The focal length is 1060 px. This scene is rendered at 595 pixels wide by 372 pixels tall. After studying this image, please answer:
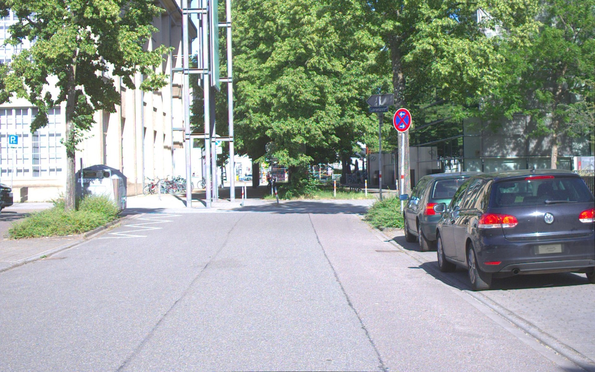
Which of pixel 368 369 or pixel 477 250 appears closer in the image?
pixel 368 369

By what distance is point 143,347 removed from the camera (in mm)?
9350

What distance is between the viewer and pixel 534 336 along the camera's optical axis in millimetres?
10095

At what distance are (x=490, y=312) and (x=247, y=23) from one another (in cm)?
4178

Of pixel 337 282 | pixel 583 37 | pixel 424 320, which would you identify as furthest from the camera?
pixel 583 37

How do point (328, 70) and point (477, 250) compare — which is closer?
point (477, 250)

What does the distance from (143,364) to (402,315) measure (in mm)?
3667

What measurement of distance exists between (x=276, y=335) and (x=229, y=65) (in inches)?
1691

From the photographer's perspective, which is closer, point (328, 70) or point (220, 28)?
point (220, 28)

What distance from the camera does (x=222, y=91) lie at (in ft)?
165

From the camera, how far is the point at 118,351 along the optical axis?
30.0 feet

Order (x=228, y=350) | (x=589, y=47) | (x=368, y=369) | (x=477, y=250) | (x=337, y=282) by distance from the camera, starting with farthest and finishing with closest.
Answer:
(x=589, y=47), (x=337, y=282), (x=477, y=250), (x=228, y=350), (x=368, y=369)

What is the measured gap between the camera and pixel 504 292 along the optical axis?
1335 centimetres

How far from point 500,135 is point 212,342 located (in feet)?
145

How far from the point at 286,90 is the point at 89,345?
133ft

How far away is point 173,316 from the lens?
11386mm

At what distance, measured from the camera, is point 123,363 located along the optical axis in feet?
28.3

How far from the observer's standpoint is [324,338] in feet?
32.3

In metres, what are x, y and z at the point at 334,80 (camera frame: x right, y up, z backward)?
(1.74, 4.57, -47.98)

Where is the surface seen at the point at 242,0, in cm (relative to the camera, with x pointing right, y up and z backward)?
(-274, 931, -5465)

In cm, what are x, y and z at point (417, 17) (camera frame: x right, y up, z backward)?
(324, 433, -2816)

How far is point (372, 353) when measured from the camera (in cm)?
896

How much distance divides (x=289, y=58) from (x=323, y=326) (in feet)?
127
